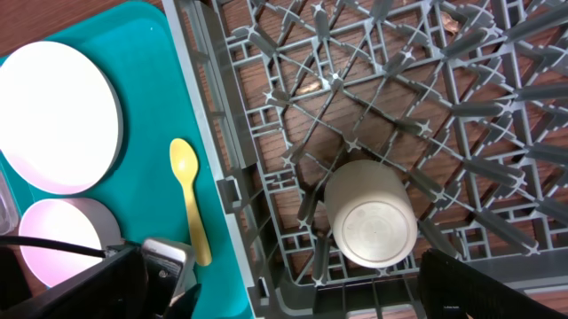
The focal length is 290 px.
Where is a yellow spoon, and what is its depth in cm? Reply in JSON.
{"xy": [188, 204], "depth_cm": 34.4}
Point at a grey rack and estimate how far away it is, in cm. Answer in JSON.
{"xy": [426, 81], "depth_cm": 27.6}
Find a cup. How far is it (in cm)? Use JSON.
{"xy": [370, 215], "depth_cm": 19.5}
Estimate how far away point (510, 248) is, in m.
0.28
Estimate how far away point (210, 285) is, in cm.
36.6
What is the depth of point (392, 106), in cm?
29.0
